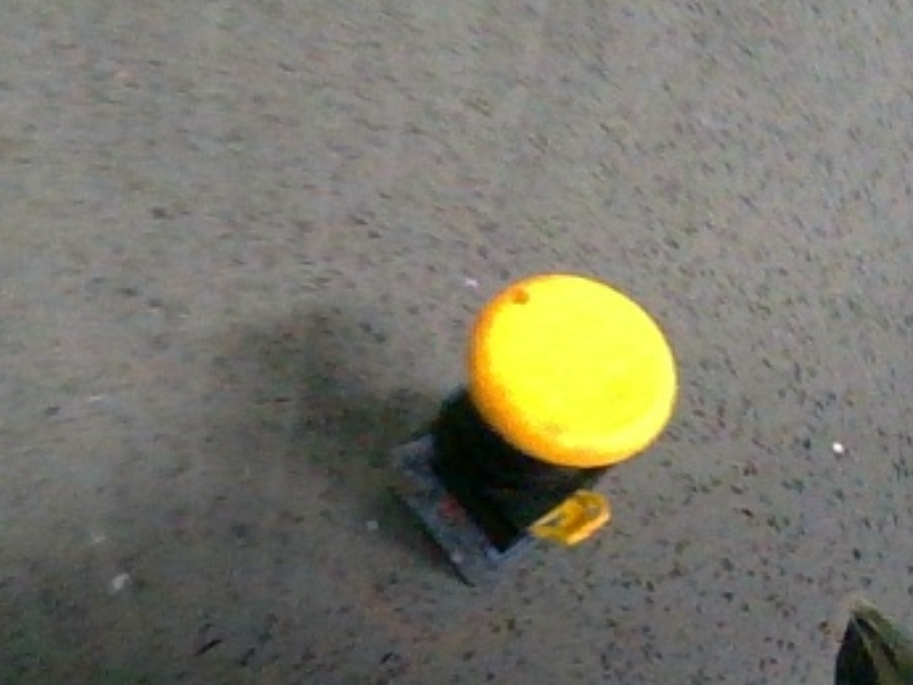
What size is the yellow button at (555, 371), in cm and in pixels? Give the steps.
Real size ≈ 3.5 cm
Endpoints: (469, 371), (676, 371)
Size in the image = 676 − 469 = 207 px
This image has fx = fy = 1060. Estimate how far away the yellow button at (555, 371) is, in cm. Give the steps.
Distance from the camera = focal length × real size ÷ size in the image = 1060 × 3.5 ÷ 207 = 17.9 cm
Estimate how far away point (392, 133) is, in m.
0.29
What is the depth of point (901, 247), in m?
0.29
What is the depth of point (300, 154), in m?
0.28
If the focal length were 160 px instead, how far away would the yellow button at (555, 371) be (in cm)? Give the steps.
Distance from the camera = focal length × real size ÷ size in the image = 160 × 3.5 ÷ 207 = 2.7 cm
